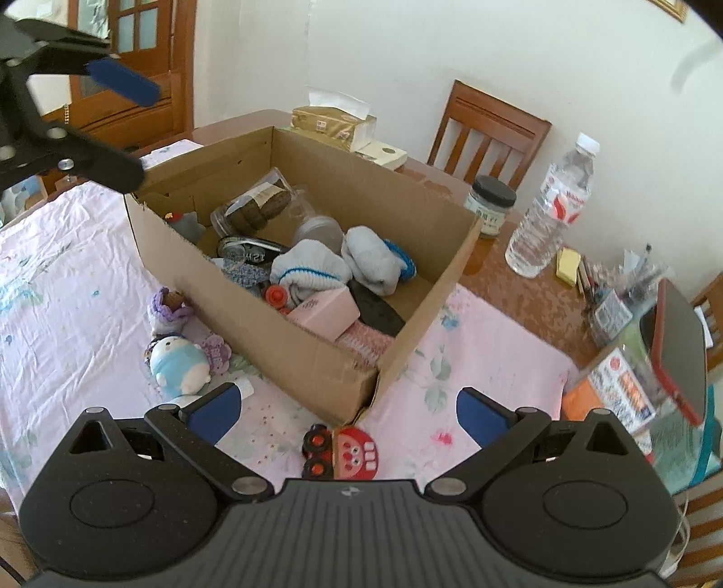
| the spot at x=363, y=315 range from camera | 0.318 m |
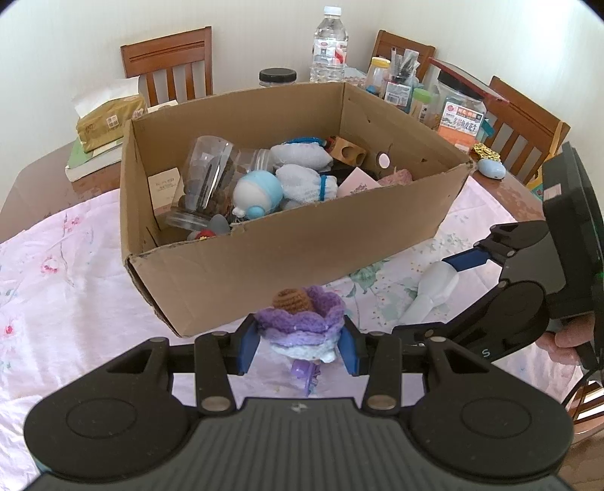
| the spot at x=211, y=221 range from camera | 0.195 m |
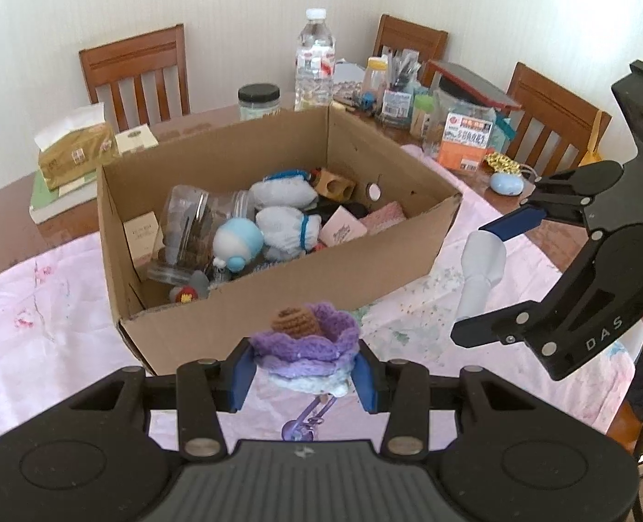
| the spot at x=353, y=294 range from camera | 0.290 m |
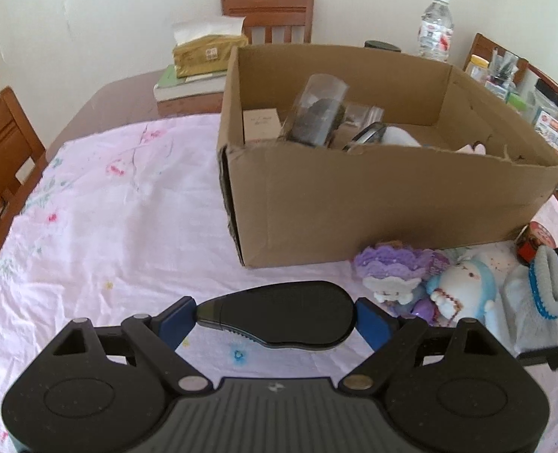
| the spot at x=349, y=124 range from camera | 0.267 m |
